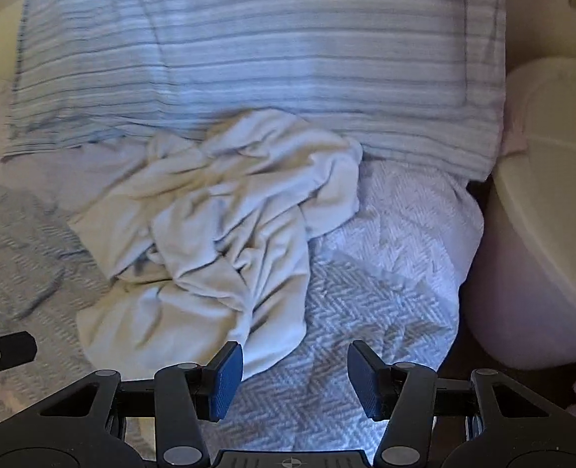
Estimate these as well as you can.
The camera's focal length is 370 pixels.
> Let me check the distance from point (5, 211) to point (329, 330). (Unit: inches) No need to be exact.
Approximately 21 inches.
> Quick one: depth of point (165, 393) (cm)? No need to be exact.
About 8 centimeters from the camera.
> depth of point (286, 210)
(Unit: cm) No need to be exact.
37 centimeters, roughly.
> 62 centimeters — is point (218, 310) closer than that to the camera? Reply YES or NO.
YES
